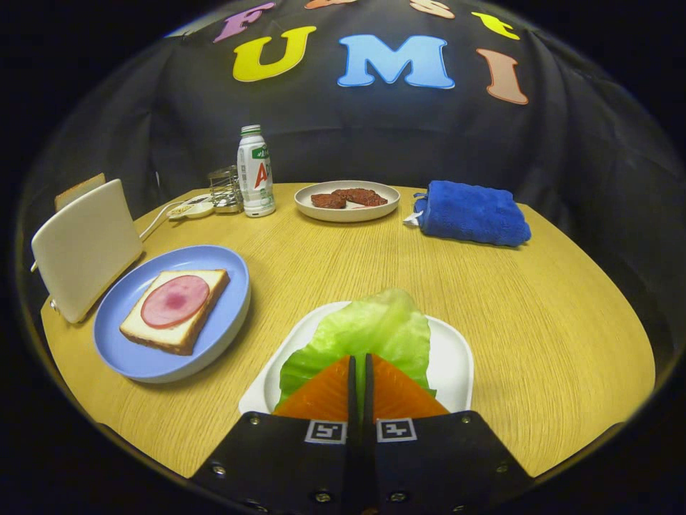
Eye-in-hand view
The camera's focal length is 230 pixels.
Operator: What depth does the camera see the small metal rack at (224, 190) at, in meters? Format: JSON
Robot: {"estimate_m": 0.457}
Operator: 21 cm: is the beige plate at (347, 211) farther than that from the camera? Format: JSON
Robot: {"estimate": true}
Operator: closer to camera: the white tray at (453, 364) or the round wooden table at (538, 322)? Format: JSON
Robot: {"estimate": "white tray"}
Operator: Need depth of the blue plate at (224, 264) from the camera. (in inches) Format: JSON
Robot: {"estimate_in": 10.5}
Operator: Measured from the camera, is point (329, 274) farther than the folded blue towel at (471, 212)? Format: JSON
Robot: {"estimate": false}
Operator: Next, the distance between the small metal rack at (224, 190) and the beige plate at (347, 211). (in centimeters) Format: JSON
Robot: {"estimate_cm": 30.0}
